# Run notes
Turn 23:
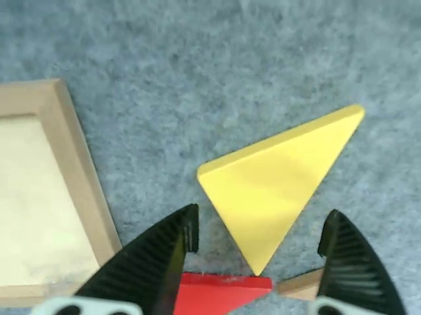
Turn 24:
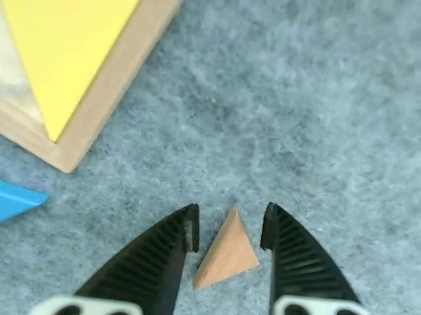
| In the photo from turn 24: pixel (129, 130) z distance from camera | 124 mm. |
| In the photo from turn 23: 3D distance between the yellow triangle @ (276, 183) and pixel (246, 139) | 22 mm. |
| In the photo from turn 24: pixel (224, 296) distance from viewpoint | 159 mm. |
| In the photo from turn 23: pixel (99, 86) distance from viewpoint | 110 mm. |
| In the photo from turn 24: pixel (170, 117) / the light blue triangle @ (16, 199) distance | 77 mm. |
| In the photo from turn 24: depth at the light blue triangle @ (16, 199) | 130 mm. |
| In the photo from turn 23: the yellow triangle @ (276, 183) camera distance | 124 mm. |
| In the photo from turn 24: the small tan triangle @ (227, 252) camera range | 138 mm. |
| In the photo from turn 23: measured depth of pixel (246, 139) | 121 mm. |
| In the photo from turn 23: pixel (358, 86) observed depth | 110 mm. |
